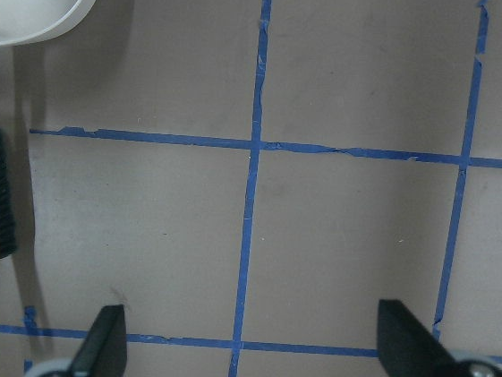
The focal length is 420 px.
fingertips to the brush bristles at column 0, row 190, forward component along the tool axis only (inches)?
~11.5 in.
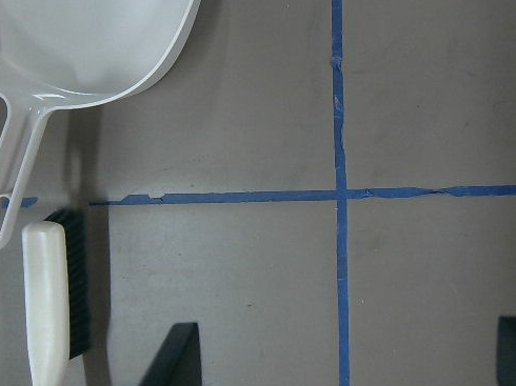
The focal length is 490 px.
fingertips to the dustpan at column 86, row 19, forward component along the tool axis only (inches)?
~13.0 in.
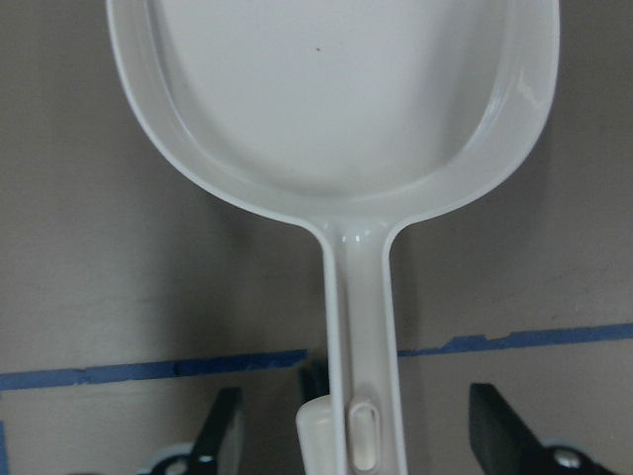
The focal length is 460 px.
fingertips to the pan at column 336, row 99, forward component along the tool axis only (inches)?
~4.8 in.
